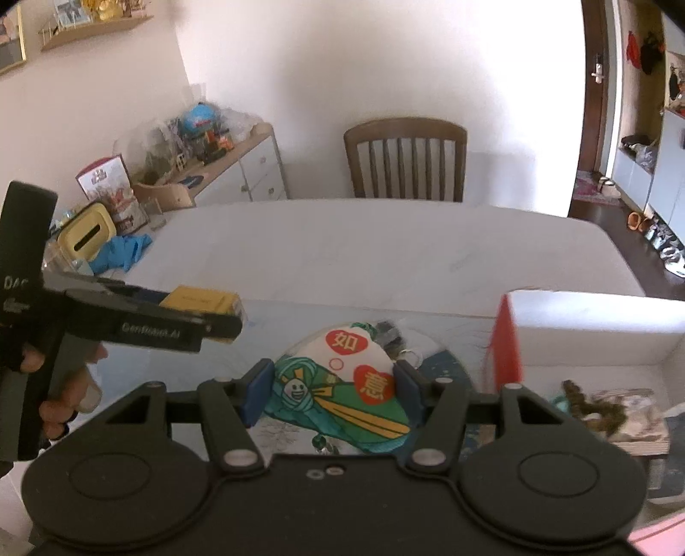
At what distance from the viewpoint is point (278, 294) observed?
1.529ft

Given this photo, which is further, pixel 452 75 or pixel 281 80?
pixel 281 80

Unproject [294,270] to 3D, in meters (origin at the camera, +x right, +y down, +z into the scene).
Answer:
(-0.066, -0.034, 0.499)

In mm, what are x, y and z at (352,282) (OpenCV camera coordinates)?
(24, -14, 457)

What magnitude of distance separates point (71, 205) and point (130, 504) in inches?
41.47

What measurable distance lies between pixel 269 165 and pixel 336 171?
0.287 metres

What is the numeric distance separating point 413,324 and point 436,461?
33.8 centimetres

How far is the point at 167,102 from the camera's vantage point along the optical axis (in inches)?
39.41

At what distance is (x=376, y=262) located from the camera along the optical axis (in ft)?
1.579

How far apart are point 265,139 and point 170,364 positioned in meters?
1.045

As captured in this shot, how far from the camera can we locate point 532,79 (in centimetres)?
80.1

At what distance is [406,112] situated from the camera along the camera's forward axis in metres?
1.048

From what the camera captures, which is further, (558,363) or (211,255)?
(211,255)

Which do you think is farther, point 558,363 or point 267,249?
point 267,249

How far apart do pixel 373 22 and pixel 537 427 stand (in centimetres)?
124.6

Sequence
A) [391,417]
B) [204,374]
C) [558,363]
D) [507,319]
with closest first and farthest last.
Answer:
[391,417], [507,319], [558,363], [204,374]

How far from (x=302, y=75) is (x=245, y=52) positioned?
270mm

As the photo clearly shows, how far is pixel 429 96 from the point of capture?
3.216ft

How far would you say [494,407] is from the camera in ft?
0.273

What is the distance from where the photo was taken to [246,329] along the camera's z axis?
1.386 feet

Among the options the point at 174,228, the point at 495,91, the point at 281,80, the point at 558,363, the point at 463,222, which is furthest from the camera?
the point at 281,80

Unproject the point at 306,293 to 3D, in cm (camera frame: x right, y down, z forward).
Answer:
(-4.3, 0.2, 45.6)

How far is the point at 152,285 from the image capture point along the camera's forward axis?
0.544m
